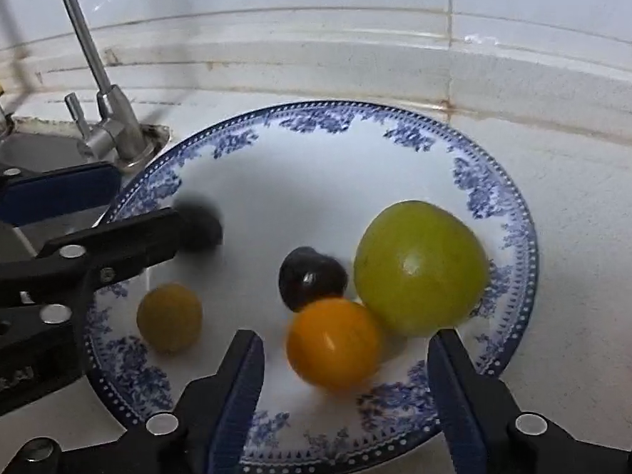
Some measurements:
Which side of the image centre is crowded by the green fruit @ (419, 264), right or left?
Right.
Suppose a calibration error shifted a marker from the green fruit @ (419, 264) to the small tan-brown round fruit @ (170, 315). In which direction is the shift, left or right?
Left.
